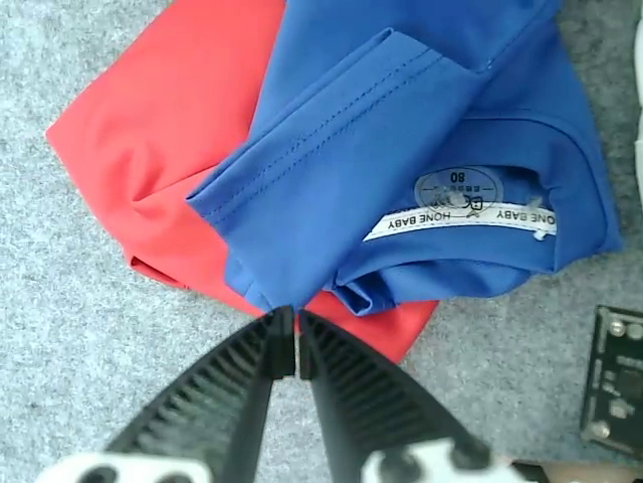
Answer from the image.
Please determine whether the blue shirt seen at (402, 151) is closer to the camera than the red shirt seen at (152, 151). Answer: Yes.
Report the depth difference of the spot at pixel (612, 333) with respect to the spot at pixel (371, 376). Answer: 21 millimeters.
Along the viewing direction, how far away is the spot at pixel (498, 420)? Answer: 220 millimeters.
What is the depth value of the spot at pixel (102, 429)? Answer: 275 millimeters.
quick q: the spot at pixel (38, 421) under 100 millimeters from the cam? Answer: No.
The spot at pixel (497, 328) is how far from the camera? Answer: 216 millimeters.
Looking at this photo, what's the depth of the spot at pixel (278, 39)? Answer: 178 millimeters.
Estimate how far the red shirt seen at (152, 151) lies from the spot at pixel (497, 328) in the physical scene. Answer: 181 millimeters.
